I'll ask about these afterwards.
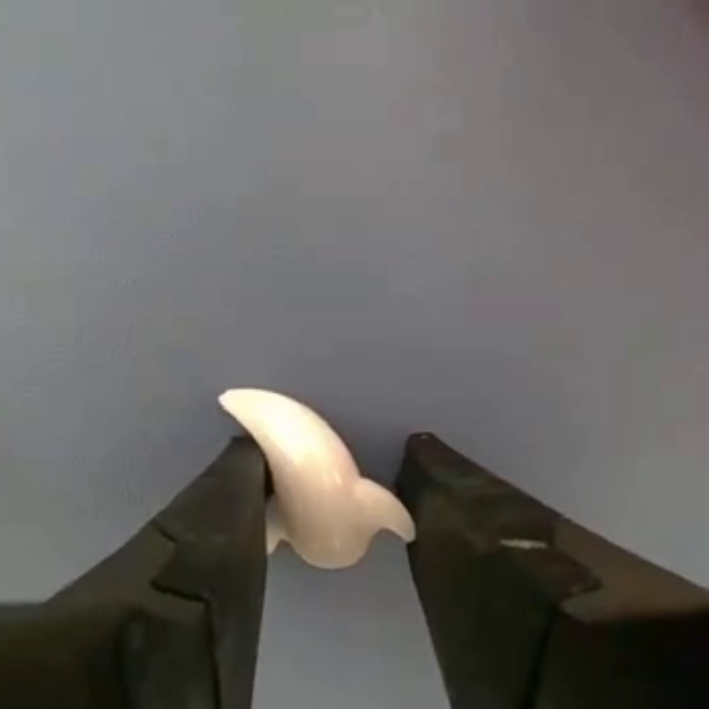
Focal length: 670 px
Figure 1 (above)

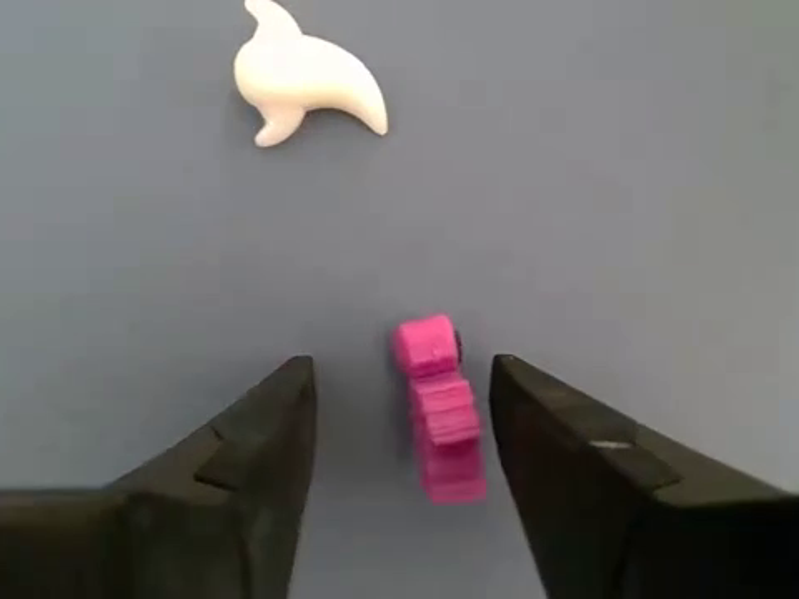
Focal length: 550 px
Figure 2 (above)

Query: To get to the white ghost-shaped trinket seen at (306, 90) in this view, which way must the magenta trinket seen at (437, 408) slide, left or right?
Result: left
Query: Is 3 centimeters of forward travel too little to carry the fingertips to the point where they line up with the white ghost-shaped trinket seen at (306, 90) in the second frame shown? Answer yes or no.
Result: no
